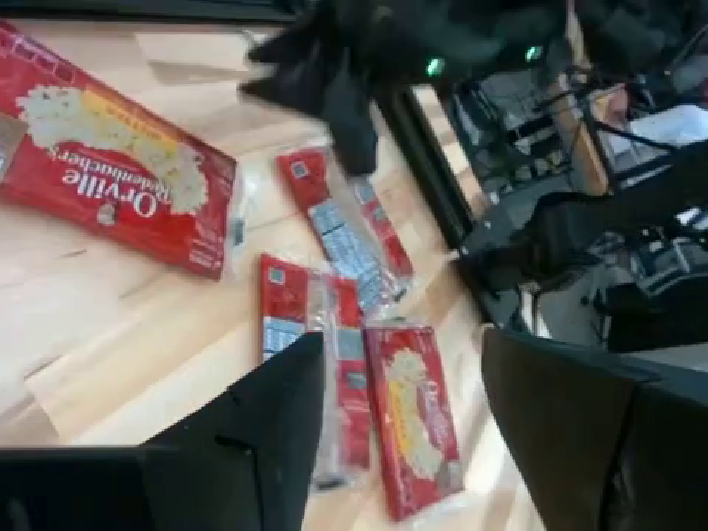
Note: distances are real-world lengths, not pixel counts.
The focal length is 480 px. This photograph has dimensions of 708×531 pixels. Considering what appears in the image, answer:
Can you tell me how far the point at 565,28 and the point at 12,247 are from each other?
1.192ft

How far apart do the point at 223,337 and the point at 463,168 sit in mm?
514

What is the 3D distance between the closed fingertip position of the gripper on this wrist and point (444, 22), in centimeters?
23.7

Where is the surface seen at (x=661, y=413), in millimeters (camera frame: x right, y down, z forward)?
(39, 19, 59)

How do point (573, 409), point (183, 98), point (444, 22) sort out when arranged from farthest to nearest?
point (183, 98) → point (444, 22) → point (573, 409)

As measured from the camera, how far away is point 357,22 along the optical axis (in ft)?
0.923

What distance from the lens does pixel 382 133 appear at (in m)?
0.625

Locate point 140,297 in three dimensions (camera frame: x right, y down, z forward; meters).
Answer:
(-0.145, 0.022, 0.325)

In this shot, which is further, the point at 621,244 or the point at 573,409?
the point at 621,244

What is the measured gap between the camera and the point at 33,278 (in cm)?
27.5

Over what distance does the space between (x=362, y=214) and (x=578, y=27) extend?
26.4cm

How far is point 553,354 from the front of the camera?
0.279ft

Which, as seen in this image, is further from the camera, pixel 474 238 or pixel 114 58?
pixel 474 238

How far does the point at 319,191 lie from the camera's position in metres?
0.472

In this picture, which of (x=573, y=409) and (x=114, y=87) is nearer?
(x=573, y=409)

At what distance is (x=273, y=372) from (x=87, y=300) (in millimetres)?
260

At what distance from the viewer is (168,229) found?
33.7 cm

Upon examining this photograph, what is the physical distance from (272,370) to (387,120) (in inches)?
23.59

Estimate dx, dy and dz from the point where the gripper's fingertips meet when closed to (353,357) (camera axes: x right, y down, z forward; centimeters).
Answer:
(-1.2, 6.2, 31.6)

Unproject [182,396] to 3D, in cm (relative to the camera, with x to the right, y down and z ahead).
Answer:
(-11.7, 8.9, 32.4)

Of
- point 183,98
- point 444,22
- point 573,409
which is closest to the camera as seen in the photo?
point 573,409

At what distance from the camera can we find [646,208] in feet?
1.642

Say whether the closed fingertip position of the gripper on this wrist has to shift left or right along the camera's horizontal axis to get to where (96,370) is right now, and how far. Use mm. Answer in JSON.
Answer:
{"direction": "left", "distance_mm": 166}

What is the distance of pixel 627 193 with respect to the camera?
1.692ft

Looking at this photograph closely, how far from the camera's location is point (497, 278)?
0.625 m

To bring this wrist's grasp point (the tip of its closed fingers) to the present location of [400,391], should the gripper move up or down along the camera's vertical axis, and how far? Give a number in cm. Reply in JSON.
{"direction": "down", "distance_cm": 9.9}

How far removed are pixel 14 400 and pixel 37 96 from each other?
183mm
